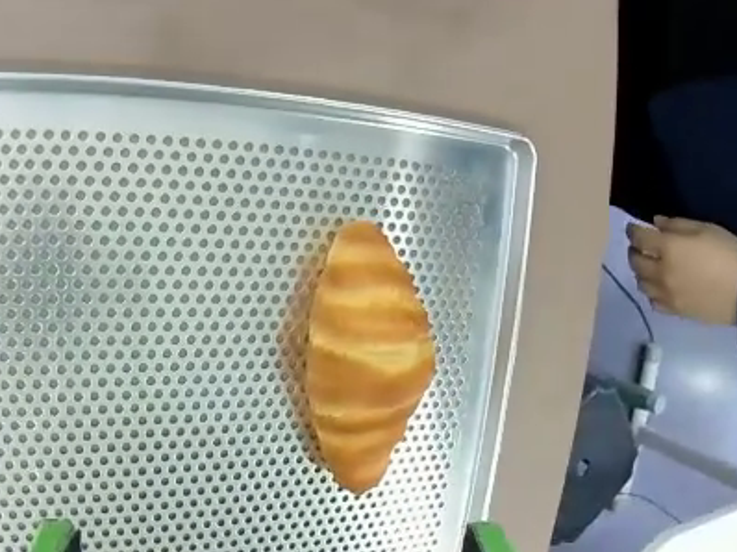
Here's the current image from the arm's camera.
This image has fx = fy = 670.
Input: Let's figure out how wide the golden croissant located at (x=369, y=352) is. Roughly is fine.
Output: My estimate is 64 mm.
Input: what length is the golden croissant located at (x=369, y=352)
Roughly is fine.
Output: I'd put the golden croissant located at (x=369, y=352) at 141 mm.
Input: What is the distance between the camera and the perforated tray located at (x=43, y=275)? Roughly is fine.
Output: It's about 304 mm away.
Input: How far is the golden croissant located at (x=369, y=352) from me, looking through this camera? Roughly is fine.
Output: 321 mm, roughly.
